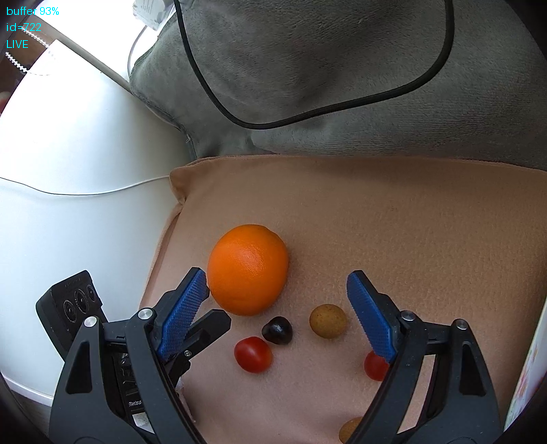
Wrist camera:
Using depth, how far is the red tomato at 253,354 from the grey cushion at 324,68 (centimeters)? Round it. 21
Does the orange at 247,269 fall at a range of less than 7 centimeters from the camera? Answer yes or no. No.
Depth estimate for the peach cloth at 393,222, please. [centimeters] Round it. 14
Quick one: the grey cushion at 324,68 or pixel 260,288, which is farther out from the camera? pixel 260,288
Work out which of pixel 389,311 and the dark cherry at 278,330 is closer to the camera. pixel 389,311
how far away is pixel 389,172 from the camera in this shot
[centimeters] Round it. 15
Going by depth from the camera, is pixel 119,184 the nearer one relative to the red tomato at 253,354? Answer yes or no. No.
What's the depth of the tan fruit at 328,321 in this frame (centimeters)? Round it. 12
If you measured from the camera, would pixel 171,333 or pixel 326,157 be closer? pixel 171,333
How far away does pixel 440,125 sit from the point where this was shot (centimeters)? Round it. 9
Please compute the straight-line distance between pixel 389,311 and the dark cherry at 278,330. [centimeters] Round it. 10
